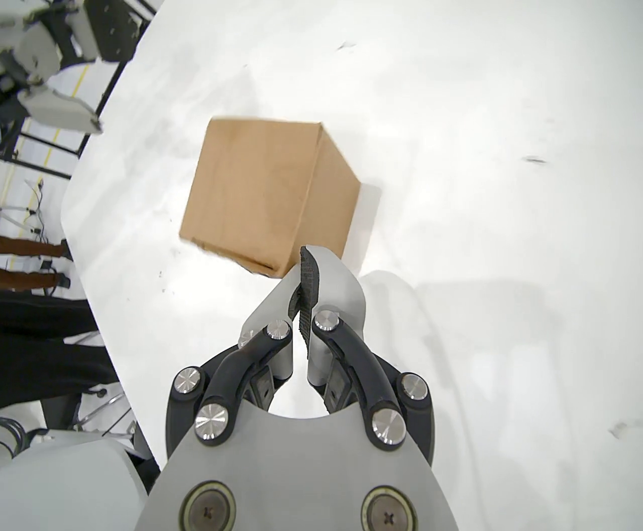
Does the carton seen at <266, 196> lie beyond 2.3 inches of the camera? Answer yes or no.
yes
Estimate the distance from the camera to the surface at <93, 260>. Roughly is fine. Reply in plain English.
That's 14 inches.
Please determine how far apart the carton seen at <266, 196> and the surface at <139, 107> are. Roughly is fine. Reply in plain English.
It's about 14 inches.
Please report the distance between the lens and the surface at <72, 100>. Roughly is fine. Reply in plain English.
Around 6 inches.
Depth reading at the surface at <139, 107>? Roughly is fine. Reply in plain English.
It's about 14 inches away.
please estimate depth for the surface at <406, 13>
Roughly is fine. Reply in plain English.
7 inches or so.
Straight-line distance, the surface at <406, 13> to the surface at <93, 260>? Roughly is fine. Reply in plain English.
Roughly 19 inches in a straight line.
Note to self: check how much farther the surface at <121, 372> is from the camera than the surface at <352, 43>. Roughly is fine. Reply in plain English.
The surface at <121, 372> sits 4 inches further back.
